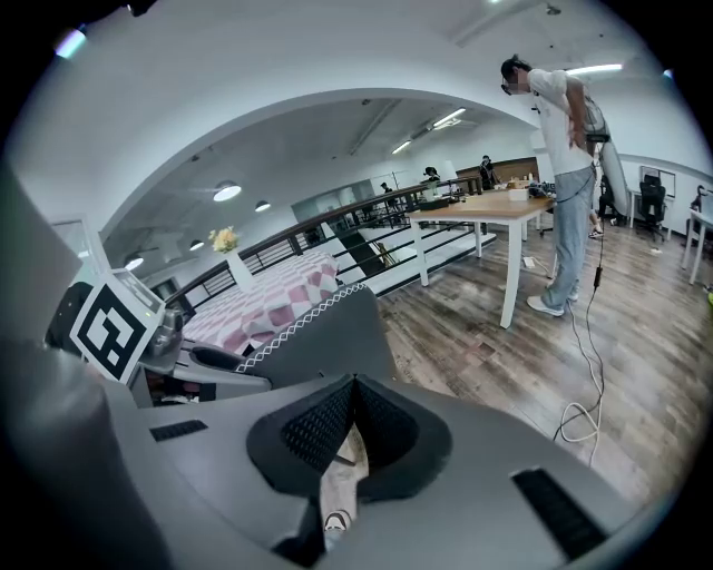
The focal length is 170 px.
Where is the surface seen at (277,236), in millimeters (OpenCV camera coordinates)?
(-712, -471, 1393)

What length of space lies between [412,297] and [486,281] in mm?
754

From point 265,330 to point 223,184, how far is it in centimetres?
314.7

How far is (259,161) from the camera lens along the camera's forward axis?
3621mm

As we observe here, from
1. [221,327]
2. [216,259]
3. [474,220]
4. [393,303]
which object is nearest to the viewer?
[221,327]

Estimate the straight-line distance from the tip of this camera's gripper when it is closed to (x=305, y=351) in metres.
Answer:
0.105

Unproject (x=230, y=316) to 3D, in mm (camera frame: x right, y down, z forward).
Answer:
(-497, 109, 562)

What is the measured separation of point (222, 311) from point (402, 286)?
1.635 meters

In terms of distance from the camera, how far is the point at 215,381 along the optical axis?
11.2 cm

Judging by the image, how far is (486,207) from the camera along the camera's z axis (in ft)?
2.683

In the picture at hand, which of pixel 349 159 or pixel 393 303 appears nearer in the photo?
pixel 393 303

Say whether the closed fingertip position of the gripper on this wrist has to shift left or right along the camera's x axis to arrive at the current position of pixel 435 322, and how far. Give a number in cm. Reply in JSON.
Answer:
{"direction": "right", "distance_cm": 60.6}

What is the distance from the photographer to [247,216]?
461.6 centimetres

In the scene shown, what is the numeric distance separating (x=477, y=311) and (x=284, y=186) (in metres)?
6.013

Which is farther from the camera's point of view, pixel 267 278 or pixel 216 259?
pixel 216 259

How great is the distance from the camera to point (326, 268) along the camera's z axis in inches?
29.82

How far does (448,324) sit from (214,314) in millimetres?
1462

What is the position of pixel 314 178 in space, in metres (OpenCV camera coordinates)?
(-1.424, -3.703, 4.958)

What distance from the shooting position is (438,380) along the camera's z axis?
817 mm

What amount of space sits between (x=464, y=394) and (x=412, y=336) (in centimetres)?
53.5

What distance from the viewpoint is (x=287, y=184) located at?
4.747 meters

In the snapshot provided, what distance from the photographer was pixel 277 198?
4.792 metres

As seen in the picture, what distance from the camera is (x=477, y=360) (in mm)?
818

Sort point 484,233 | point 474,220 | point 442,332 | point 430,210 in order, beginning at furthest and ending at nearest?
point 484,233 > point 430,210 > point 442,332 > point 474,220

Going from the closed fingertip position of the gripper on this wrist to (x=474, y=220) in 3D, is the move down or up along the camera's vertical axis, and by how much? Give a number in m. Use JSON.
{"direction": "up", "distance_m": 0.465}

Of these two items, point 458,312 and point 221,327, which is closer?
point 221,327

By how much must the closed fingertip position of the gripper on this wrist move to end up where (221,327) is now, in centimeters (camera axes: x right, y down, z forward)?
(-47.8, 8.6, 38.9)
